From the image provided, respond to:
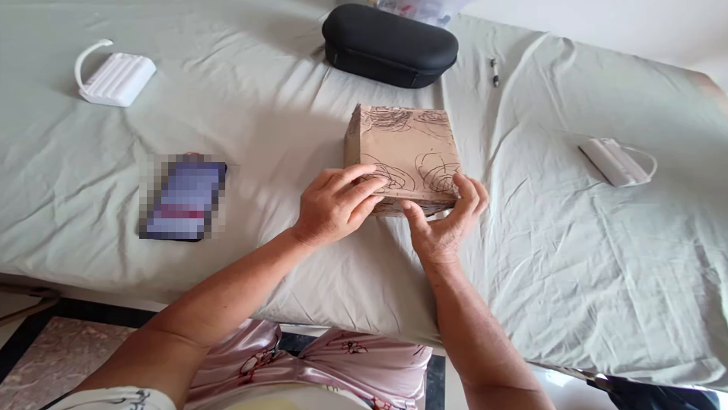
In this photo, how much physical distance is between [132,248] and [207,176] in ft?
0.53

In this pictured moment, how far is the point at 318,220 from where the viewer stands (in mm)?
266

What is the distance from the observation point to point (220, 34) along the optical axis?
0.50 metres

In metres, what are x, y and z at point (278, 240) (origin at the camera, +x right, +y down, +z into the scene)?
(-0.107, 0.059, 0.288)

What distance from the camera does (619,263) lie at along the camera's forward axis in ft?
1.63

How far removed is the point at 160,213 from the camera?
304 mm

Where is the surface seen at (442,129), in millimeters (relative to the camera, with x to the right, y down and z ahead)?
(111, -146, 367)

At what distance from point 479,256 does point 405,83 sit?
0.48 meters

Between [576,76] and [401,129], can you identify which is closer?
[401,129]

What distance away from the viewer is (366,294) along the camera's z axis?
1.122 ft

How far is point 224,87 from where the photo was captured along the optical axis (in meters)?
0.43

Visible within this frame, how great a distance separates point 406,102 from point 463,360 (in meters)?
0.59

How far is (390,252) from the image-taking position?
0.38 meters

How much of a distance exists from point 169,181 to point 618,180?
0.85 meters

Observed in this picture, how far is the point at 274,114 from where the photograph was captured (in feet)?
1.43

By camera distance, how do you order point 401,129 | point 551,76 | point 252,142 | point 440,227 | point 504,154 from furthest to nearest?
point 551,76 > point 504,154 > point 252,142 > point 401,129 > point 440,227

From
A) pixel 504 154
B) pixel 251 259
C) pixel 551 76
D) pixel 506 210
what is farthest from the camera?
pixel 551 76

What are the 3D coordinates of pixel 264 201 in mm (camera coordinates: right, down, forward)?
(-156, -7, 356)

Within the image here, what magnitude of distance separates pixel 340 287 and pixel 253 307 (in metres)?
0.12

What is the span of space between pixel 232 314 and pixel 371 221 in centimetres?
24.7

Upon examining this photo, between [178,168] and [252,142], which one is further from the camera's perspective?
[252,142]

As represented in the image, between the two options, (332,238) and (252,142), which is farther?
(252,142)

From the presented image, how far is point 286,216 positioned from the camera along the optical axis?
0.36m
